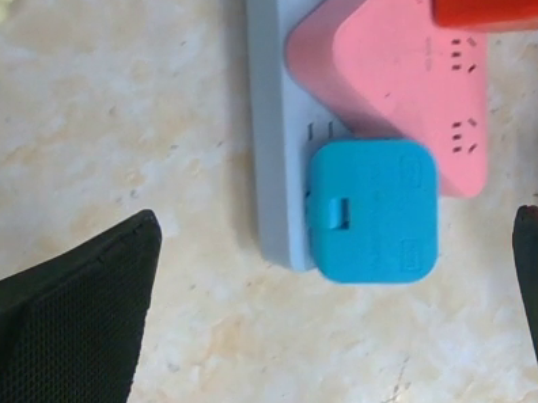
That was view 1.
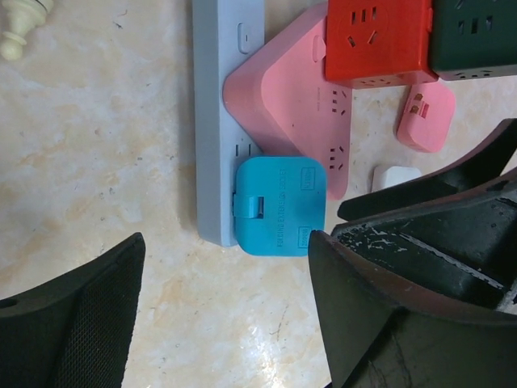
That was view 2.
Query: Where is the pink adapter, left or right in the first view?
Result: Right.
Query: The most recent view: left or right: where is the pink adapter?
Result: Right.
